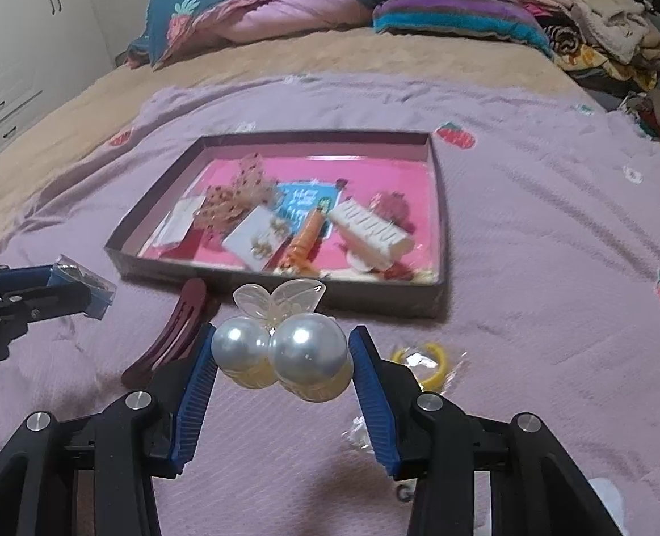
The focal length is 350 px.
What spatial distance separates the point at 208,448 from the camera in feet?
0.64

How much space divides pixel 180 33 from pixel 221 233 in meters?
1.17

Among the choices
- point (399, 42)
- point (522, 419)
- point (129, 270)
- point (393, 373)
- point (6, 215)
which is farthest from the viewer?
point (399, 42)

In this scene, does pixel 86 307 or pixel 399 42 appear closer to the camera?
pixel 86 307

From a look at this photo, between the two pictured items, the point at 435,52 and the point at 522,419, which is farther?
the point at 435,52

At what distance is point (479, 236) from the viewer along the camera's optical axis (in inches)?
11.74

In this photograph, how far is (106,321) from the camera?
26.8 cm

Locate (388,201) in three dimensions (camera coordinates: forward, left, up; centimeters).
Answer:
(29.5, -5.1, 5.7)

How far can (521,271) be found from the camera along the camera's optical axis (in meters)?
0.27

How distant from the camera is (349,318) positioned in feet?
0.84

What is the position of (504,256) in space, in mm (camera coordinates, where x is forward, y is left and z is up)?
(279, -153, 8)

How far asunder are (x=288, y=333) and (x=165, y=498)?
0.564 feet

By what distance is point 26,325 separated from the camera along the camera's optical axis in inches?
4.79

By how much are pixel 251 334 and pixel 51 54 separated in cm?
284.7

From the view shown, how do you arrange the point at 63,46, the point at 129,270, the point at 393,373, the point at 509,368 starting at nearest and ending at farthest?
the point at 393,373 → the point at 509,368 → the point at 129,270 → the point at 63,46

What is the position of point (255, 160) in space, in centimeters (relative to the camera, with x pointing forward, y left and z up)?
(35.1, 7.7, 11.3)

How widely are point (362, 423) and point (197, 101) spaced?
2.074ft

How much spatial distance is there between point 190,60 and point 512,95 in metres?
1.13

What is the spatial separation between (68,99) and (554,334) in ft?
9.53

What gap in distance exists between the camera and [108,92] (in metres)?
0.99

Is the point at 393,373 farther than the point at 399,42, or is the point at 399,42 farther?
the point at 399,42

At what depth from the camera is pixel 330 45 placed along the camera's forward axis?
0.90 meters

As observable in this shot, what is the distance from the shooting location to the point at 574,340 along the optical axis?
0.706 feet
